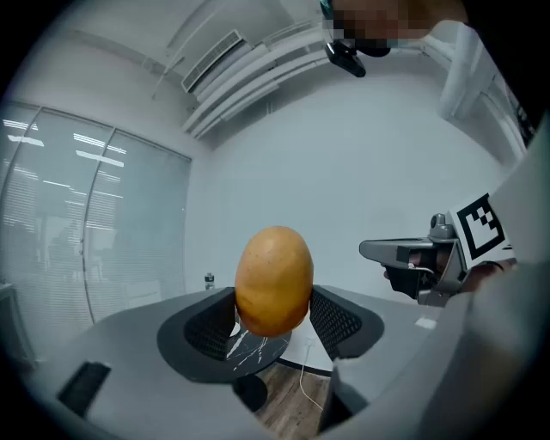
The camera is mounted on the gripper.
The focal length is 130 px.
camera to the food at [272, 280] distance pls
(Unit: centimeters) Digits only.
8.8
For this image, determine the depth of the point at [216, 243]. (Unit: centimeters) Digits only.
143.7
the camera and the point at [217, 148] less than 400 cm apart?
yes
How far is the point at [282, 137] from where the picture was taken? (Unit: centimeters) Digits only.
114.8
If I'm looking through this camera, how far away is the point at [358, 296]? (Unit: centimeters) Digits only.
7.4
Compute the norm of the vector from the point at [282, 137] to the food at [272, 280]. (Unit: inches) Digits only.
53.7
